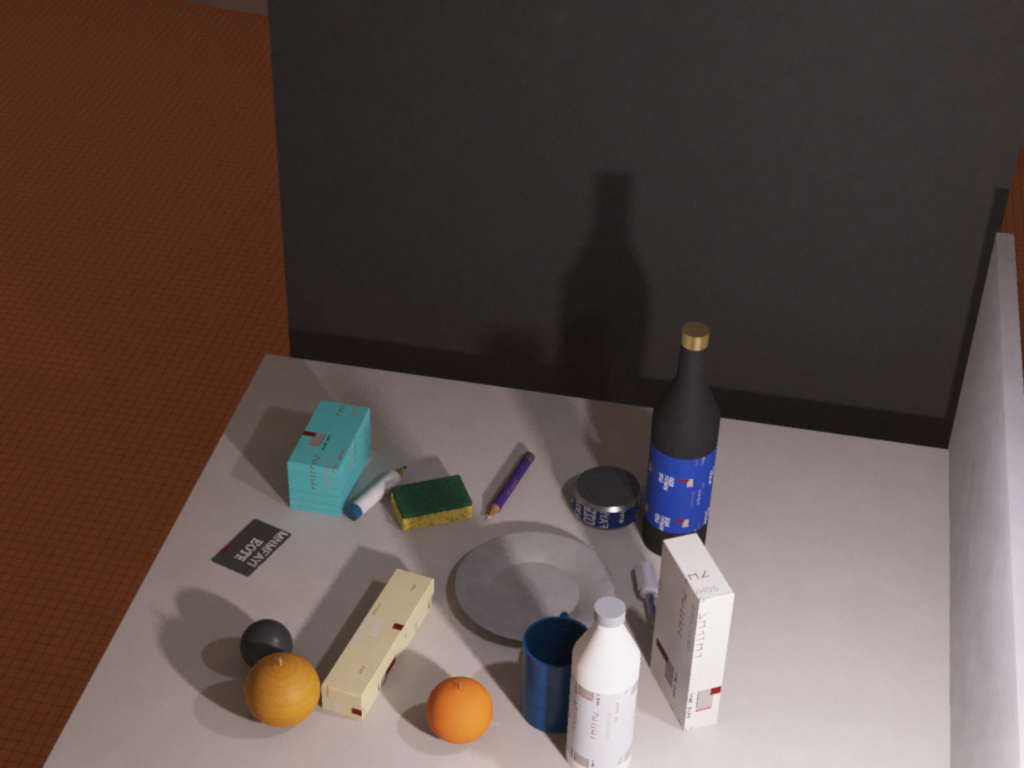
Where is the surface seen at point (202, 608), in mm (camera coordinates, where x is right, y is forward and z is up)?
(-347, 1944, -252)

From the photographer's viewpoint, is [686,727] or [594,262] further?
[594,262]

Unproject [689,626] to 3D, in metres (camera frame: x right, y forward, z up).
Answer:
(0.178, 1.743, -0.244)

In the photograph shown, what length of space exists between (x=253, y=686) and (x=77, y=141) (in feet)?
8.542

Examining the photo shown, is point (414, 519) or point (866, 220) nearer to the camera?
point (414, 519)

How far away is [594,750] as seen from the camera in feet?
5.691

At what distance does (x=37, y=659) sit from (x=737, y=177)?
4.522ft

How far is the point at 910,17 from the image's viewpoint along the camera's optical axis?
79.32 inches

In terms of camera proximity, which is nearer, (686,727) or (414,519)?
(686,727)

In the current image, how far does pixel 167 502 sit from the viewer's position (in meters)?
3.071

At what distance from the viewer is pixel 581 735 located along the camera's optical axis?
1731 mm

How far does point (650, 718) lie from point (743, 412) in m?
0.670

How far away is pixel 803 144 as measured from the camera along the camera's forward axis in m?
2.137

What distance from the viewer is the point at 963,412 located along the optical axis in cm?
210.4

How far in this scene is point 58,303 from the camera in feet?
11.677

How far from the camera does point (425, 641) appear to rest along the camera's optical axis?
6.270 ft

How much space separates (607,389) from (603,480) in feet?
1.152
